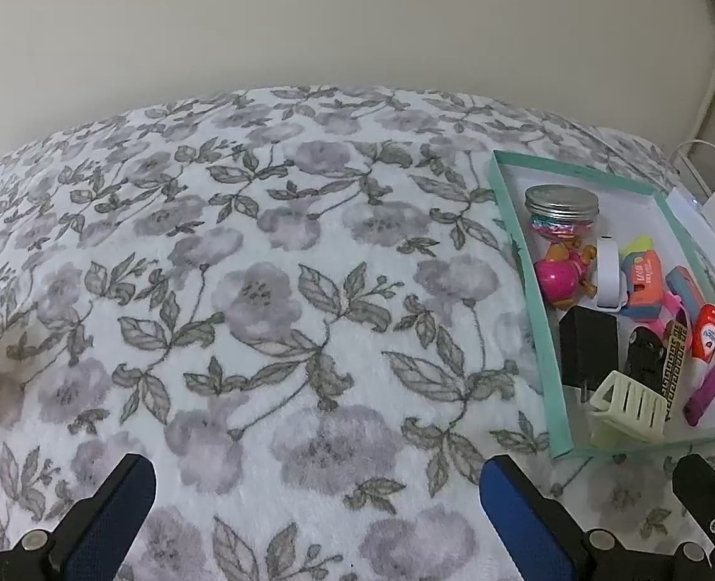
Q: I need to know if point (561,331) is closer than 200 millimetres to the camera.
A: no
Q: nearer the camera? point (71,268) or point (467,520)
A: point (467,520)
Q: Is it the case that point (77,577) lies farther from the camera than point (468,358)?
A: no
